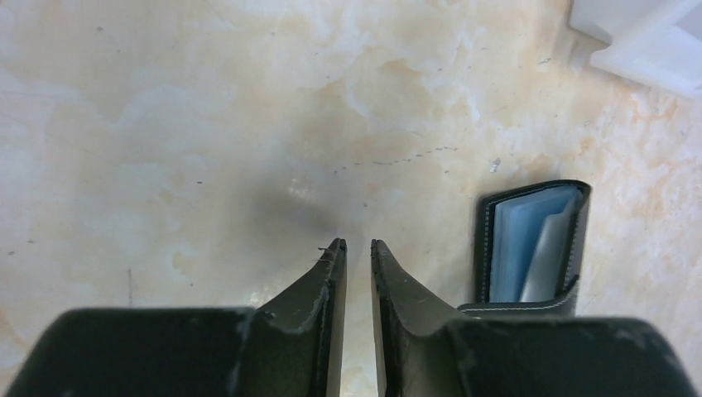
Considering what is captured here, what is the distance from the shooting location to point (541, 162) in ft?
0.708

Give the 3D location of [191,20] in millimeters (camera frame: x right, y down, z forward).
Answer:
(-53, -57, 114)

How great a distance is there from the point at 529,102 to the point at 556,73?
0.027 meters

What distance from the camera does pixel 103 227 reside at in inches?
4.51

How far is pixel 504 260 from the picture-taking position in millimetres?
194

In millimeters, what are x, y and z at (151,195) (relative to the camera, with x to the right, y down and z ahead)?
(-69, -1, 119)

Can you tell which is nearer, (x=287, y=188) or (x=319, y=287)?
(x=319, y=287)

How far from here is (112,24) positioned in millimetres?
104

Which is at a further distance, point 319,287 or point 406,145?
point 406,145

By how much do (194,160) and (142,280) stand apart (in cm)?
4.6

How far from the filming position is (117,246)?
118 millimetres

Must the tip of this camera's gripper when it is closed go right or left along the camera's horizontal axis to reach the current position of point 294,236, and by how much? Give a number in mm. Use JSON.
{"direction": "left", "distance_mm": 26}

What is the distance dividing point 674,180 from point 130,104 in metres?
0.403

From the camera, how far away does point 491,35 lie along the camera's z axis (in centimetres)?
17.5

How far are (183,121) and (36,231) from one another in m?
0.054

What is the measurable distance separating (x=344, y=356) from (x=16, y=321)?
125mm

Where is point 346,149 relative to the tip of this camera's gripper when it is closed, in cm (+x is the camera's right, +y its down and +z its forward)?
(-0.4, -4.0, 0.1)

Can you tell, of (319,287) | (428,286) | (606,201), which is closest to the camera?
(319,287)

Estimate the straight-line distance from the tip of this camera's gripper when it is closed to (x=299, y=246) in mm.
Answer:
24

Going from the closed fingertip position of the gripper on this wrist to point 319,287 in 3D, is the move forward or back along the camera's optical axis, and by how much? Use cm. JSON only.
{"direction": "back", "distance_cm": 5.9}

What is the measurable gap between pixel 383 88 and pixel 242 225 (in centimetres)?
8.1

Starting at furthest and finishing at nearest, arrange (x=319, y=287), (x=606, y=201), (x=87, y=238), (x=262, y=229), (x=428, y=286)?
(x=606, y=201), (x=428, y=286), (x=262, y=229), (x=87, y=238), (x=319, y=287)

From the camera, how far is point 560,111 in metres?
0.214

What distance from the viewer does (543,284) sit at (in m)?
0.185

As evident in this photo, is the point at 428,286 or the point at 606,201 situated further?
the point at 606,201

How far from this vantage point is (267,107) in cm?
13.1

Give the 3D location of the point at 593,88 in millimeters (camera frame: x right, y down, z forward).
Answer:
(151, -70, 225)
